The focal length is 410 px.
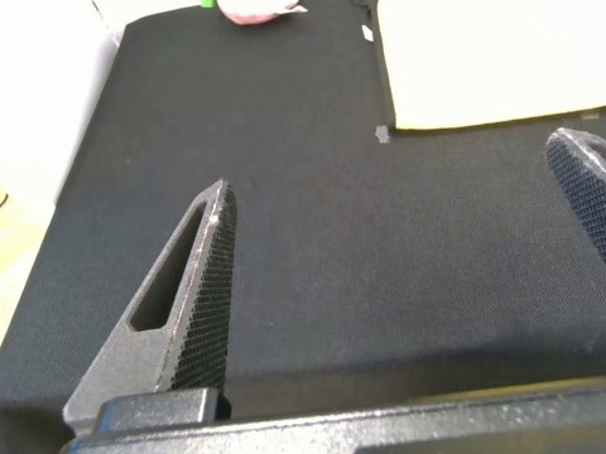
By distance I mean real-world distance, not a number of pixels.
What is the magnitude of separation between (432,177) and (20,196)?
42.7 centimetres

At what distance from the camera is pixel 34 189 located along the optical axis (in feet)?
1.44

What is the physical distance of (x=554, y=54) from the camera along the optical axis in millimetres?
487

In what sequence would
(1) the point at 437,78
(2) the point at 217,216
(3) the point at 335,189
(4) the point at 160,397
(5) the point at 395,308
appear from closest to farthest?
1. (4) the point at 160,397
2. (2) the point at 217,216
3. (5) the point at 395,308
4. (3) the point at 335,189
5. (1) the point at 437,78

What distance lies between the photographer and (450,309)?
0.31 m

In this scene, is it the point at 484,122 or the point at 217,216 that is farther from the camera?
the point at 484,122

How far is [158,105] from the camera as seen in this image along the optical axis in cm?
50.9

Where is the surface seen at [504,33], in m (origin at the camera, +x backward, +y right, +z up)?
(-0.522, 0.266, 0.256)

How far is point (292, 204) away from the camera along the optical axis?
1.277 ft

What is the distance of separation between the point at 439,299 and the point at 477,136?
21.0 cm

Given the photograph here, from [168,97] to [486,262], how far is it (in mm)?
418

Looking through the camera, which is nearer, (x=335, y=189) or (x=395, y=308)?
(x=395, y=308)

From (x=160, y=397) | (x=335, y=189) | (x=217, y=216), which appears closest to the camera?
(x=160, y=397)

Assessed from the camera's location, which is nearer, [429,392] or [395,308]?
[429,392]

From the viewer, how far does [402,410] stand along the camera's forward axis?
0.165 feet

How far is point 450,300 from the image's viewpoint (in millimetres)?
318

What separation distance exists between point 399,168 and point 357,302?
0.16 meters

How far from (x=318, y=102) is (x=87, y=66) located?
314 mm

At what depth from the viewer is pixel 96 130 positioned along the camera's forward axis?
482 mm

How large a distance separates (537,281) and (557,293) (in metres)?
0.02

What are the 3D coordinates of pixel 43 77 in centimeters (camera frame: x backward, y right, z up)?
(-46.4, -29.0, 16.8)

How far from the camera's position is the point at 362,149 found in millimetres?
435

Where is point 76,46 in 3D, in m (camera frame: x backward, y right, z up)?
(-0.527, -0.289, 0.231)
